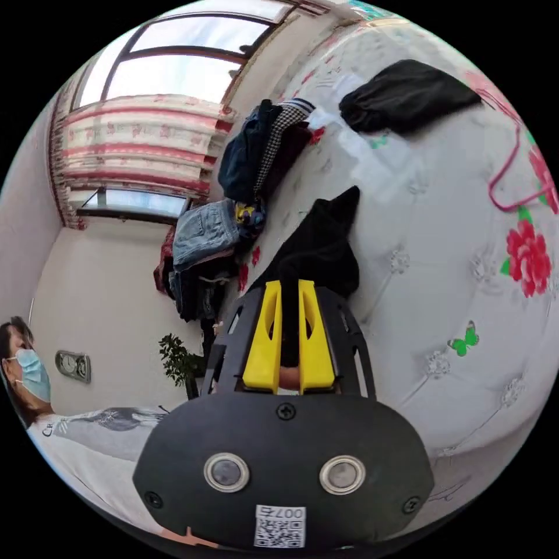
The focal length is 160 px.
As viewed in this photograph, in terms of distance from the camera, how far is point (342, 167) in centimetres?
34.0

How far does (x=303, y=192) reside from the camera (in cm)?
48.4

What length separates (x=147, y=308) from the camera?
1.739m

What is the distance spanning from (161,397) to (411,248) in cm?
238.6

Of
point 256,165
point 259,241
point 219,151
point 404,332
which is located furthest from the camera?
point 219,151

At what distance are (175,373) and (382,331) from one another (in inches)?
68.52

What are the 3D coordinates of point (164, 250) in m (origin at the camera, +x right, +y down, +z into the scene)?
(-1.450, -0.427, 1.736)

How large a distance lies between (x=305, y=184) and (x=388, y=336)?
0.492m

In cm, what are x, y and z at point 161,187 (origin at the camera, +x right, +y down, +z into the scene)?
(-158.3, -129.8, 162.1)

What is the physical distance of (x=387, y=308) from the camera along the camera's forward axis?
0.761 feet

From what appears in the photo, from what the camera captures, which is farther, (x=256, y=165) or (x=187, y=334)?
(x=187, y=334)

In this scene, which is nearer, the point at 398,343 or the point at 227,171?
the point at 398,343

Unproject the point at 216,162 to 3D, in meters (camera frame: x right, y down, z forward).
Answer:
(-0.770, -1.507, 1.594)

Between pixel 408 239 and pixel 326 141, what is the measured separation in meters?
0.433

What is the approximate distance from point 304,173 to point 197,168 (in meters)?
1.916

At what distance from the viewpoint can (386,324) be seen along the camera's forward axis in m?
0.228

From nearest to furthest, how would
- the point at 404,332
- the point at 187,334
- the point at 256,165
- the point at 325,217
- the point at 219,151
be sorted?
the point at 404,332, the point at 325,217, the point at 256,165, the point at 219,151, the point at 187,334

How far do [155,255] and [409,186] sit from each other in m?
2.889

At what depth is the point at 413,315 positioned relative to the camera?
0.192 meters

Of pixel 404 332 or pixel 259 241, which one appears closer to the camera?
pixel 404 332

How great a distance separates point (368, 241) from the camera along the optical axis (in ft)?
0.903

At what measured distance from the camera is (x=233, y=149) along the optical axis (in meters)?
0.536

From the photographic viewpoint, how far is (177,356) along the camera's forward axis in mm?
1327
